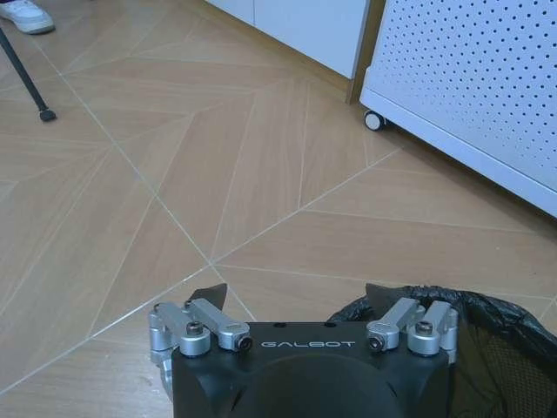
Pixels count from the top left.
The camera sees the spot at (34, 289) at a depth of 526 mm.
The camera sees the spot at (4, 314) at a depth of 498 mm.
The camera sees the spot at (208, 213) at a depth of 645 mm.
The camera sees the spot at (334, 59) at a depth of 842 mm.
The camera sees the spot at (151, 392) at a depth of 440 mm.
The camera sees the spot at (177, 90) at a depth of 924 mm.
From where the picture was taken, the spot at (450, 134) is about 670 mm away.
